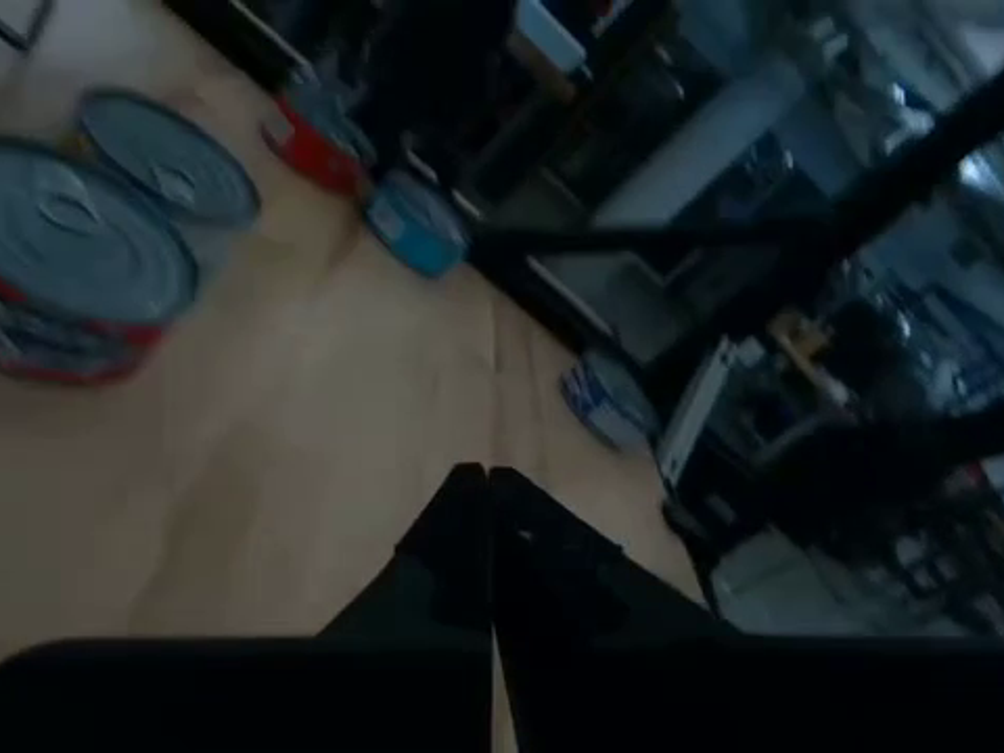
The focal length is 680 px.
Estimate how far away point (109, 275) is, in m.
0.216
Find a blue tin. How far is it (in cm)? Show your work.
Position in the image: (413, 218)
Opposite edges: (380, 186), (455, 262)
Apparent size = √((455 - 380)² + (262 - 186)²) = 107 px
Real size ≈ 7.8 cm
Distance = focal length · real size / apparent size = 680 · 7.8 / 107 = 49.6 cm
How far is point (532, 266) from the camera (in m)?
0.633
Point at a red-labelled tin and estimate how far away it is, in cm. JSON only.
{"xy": [44, 270], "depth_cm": 19.7}
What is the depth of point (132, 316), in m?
0.209
